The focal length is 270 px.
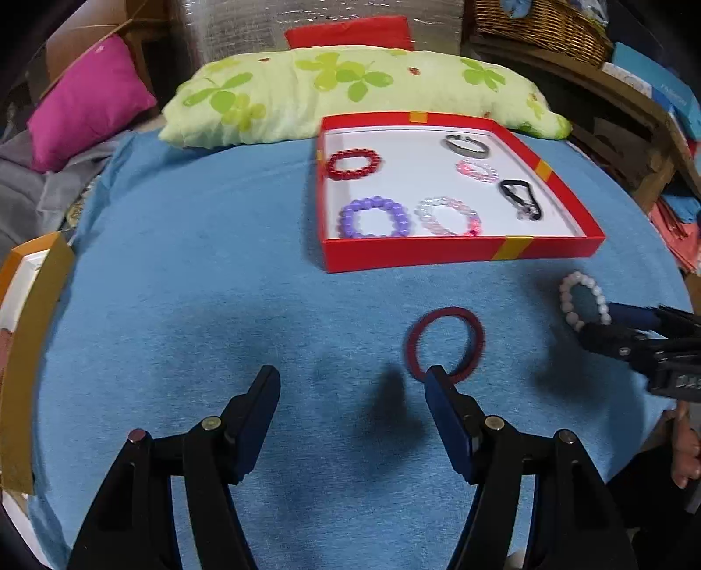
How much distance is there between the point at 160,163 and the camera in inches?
13.27

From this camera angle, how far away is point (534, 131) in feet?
1.19

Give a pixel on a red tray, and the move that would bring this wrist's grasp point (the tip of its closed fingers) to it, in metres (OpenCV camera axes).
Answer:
[438, 255], offset (0.061, -0.066, 0.047)

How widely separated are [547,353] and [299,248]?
19.7 centimetres

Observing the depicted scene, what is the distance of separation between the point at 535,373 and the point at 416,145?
0.937ft

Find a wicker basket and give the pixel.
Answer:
(539, 22)

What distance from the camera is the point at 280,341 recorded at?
0.16m

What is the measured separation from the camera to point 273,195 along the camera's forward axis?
247 millimetres

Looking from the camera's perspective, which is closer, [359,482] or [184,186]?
[359,482]

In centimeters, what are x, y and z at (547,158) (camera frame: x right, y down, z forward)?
(34.4, -24.9, 32.3)

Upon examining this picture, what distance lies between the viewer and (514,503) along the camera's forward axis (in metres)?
0.04

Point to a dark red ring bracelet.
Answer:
[445,342]

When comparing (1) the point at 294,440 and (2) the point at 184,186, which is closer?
(1) the point at 294,440

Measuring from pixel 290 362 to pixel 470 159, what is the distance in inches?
11.78

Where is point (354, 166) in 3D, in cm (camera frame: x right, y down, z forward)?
(0.5, -14.3, 26.2)

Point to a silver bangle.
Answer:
(466, 145)

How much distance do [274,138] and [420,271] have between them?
12.07 inches

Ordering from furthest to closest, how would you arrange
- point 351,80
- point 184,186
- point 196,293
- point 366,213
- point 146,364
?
point 351,80
point 184,186
point 366,213
point 196,293
point 146,364

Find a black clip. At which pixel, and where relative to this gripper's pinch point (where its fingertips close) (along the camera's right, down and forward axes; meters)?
(521, 198), offset (0.170, -0.136, 0.083)

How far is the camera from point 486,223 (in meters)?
0.20

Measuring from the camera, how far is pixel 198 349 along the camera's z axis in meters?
0.16

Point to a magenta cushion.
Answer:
(88, 101)

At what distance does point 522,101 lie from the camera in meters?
0.32
